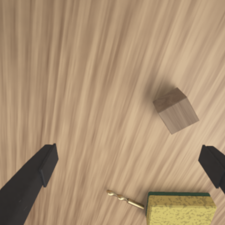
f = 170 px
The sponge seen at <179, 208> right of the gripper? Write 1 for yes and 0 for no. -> 1
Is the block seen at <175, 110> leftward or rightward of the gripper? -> right
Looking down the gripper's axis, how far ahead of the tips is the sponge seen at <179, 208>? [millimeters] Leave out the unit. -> 68
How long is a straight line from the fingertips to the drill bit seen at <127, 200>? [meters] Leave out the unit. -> 0.193
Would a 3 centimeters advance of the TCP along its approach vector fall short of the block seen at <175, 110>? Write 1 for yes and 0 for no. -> 1
